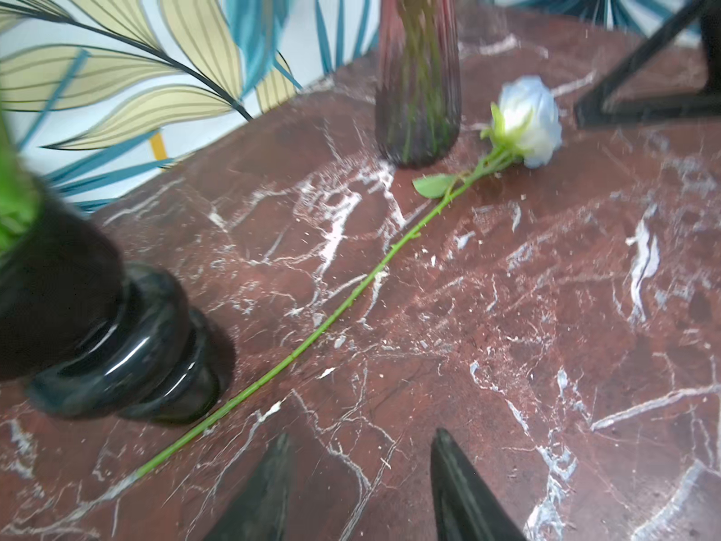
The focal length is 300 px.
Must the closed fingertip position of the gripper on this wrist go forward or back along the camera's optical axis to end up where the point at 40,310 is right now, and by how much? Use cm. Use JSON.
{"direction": "forward", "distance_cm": 4.5}

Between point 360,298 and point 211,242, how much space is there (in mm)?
204

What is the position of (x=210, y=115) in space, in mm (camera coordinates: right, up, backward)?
(-247, 239, -498)

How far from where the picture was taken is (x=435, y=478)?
0.294 ft

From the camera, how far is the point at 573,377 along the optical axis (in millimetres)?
232

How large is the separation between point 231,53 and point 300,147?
19.1 cm

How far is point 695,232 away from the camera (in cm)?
27.8

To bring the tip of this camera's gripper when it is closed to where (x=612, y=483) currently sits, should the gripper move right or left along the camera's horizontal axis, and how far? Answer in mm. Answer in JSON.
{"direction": "right", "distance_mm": 164}

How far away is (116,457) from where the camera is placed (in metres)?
0.26

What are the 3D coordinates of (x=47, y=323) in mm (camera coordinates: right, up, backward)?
(-149, -23, -144)

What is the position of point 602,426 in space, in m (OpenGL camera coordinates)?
(0.171, -0.103, -0.214)

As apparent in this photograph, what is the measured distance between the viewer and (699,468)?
19.4 cm

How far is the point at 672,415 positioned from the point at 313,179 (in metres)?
0.40

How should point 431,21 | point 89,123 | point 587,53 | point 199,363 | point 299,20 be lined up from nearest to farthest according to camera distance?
point 199,363 < point 431,21 < point 89,123 < point 587,53 < point 299,20

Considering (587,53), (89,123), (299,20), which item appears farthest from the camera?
(299,20)

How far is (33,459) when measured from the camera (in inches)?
10.46

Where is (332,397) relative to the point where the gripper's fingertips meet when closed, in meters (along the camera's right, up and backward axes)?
(-0.023, -0.049, -0.157)

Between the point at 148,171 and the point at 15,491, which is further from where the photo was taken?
the point at 148,171

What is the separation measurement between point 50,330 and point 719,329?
1.435 ft

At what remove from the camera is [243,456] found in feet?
0.79

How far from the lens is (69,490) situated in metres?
0.25

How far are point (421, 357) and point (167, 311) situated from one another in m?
0.20

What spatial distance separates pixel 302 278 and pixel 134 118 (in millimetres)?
362

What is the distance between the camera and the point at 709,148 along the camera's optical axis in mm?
325

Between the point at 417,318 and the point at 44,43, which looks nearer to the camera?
the point at 417,318

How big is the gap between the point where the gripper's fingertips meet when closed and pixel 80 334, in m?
0.16
